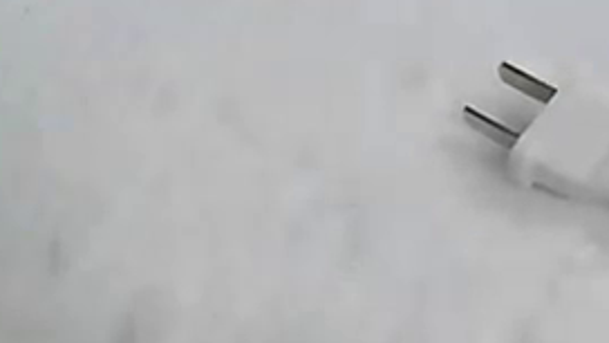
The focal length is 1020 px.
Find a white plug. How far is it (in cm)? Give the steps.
Pixel: (576, 151)
Edges: (572, 197), (608, 108)
Size in pixels = √((608 − 572)² + (197 − 108)²) = 96 px
Real size ≈ 1.7 cm
Distance from the camera = focal length × real size / size in pixels = 1020 × 1.7 / 96 = 18.1 cm
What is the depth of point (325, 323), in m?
0.18
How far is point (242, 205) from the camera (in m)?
0.19
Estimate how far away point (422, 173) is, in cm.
18.7
